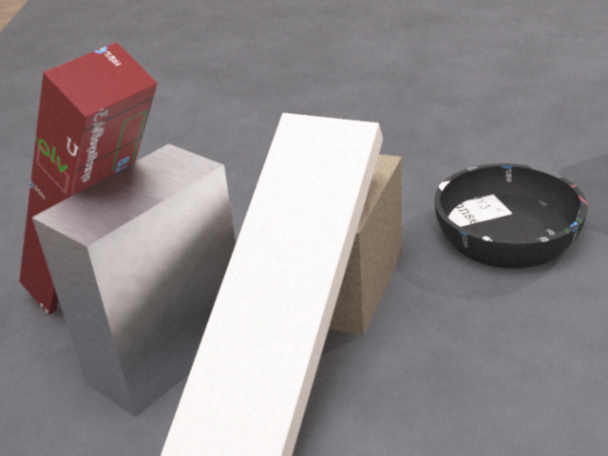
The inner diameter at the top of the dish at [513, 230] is 90 mm.
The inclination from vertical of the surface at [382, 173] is 90°.
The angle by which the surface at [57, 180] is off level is 90°.
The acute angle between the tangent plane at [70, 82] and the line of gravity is 59°.
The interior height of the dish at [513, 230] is 20 mm.
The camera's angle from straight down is 56°.
